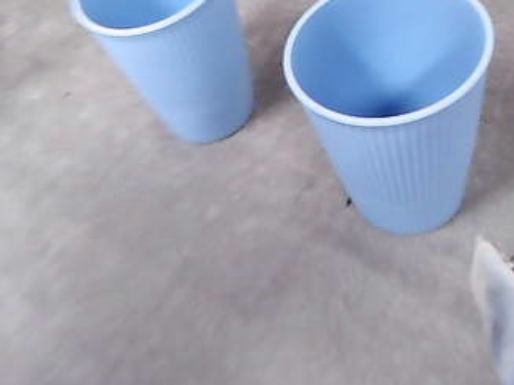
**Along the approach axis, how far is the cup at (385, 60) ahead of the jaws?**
0.21 meters.

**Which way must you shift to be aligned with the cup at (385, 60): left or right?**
Right.

